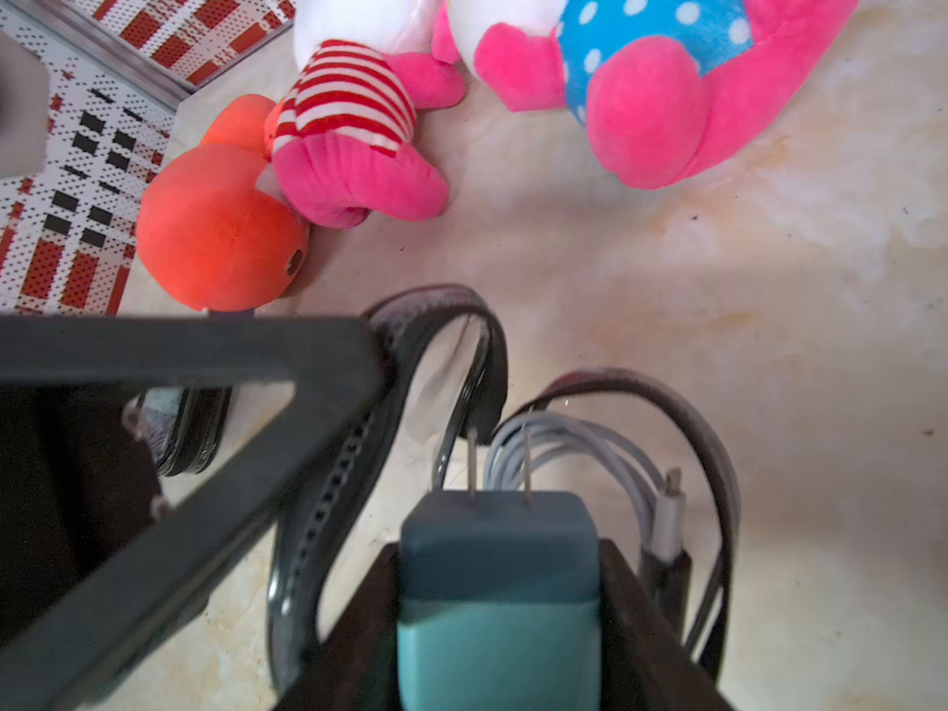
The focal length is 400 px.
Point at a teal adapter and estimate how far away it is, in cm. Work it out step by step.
Location: (499, 616)
Edges: (398, 600), (599, 600)
Span in the image = 599 - 398 = 201 px
Actual span ~ 3.9 cm
Distance from the camera = focal length * actual span / span in the image = 400 * 3.9 / 201 = 7.8 cm
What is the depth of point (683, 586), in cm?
10.2
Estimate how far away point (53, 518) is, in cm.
6.9
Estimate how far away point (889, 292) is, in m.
0.149
